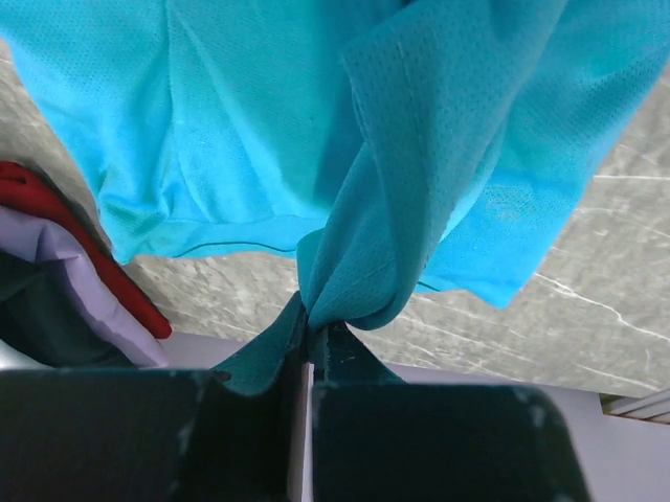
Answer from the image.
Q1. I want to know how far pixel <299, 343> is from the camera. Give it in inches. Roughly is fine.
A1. about 4 inches

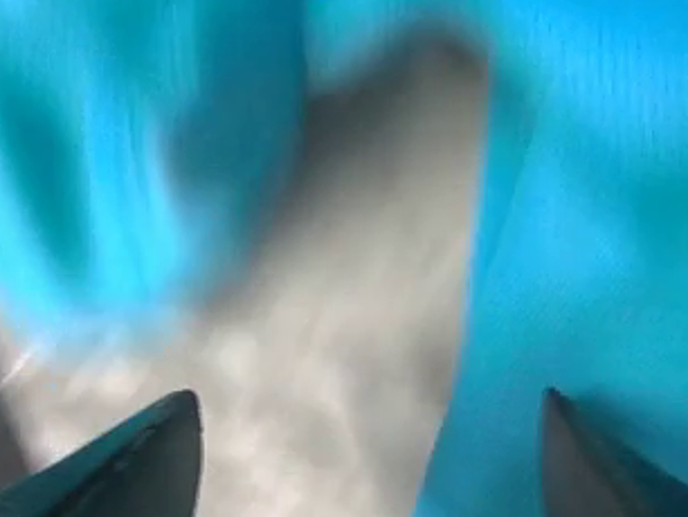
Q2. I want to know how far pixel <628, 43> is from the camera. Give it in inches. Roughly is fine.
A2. about 5 inches

